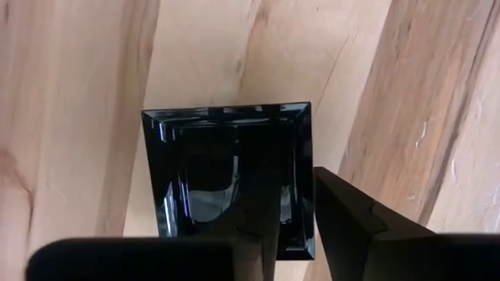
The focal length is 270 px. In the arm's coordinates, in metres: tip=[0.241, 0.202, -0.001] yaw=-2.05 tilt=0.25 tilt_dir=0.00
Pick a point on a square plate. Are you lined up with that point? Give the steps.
Square plate: pixel (231, 176)
Going straight down, the gripper lands at: (299, 176)
Offset right in the image ≈ -0.026 m
Offset up in the image ≈ 0.001 m
Image right, in the arm's axes = (cos(yaw), sin(yaw)) = (cos(-2.05), sin(-2.05)) = (-0.461, -0.887)
Image up, in the arm's axes = (-sin(yaw), cos(yaw)) = (0.887, -0.461)
Move = offset right × image right + offset up × image up = -0.026 × (-0.461, -0.887) + 0.001 × (0.887, -0.461) = (0.013, 0.023) m
Goal = tip + move = (0.241, 0.202) + (0.013, 0.023) = (0.254, 0.225) m
Distance to move = √(0.013² + 0.023²) = 0.026 m
Lined up (within 0.02 m)? 0.026 ≥ 0.02, so no
